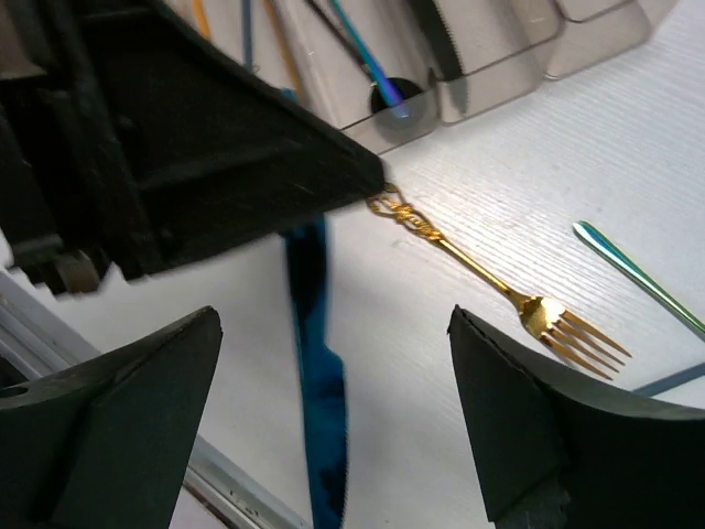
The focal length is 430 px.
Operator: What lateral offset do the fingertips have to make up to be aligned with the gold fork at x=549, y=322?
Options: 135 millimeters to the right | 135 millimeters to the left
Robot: 135 millimeters to the right
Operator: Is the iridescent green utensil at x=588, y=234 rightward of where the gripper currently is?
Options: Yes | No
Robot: Yes
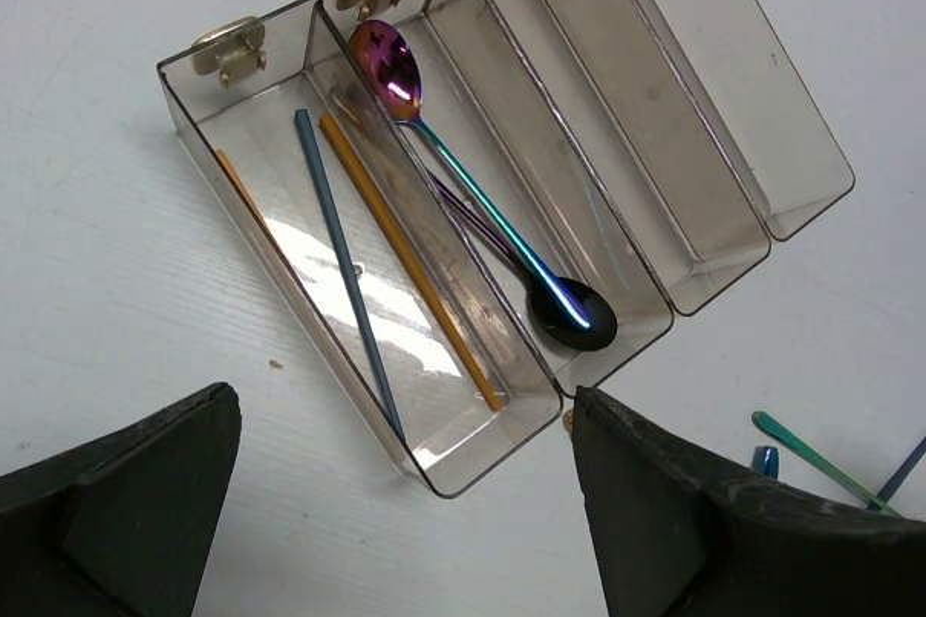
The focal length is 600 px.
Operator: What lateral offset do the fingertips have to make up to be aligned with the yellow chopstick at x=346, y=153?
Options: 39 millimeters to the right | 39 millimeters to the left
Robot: 39 millimeters to the left
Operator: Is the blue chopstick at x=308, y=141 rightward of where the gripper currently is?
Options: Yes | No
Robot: No
